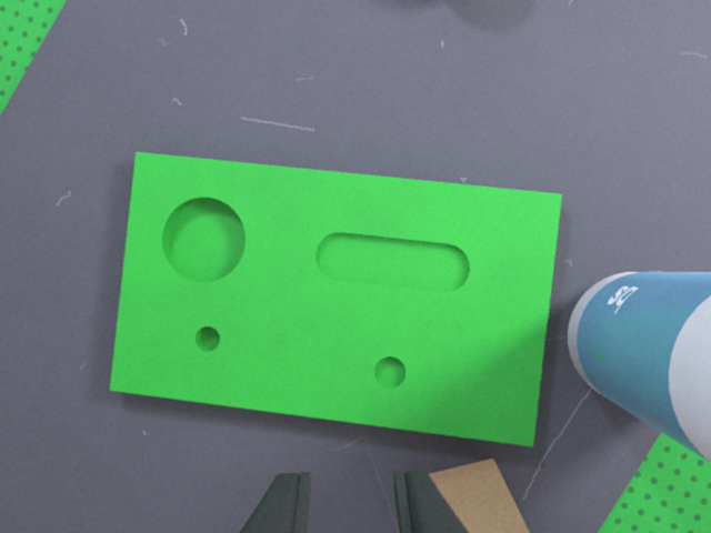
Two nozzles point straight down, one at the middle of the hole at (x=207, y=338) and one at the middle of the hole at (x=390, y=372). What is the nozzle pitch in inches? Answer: 3.6 inches
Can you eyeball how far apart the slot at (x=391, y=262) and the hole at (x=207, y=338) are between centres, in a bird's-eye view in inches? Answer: 3.9 inches
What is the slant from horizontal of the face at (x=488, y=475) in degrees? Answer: 90°
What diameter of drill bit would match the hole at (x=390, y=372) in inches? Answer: 0.6 inches
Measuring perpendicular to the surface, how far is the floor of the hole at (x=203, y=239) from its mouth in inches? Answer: 0.3 inches
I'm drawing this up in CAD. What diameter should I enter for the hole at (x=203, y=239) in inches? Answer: 1.7 inches
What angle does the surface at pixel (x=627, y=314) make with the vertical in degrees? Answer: 0°
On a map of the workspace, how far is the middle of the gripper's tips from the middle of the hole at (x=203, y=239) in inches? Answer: 4.2 inches
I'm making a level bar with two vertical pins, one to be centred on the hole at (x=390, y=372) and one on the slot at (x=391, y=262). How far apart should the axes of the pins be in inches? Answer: 2.1 inches
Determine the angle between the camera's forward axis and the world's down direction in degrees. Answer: 4°
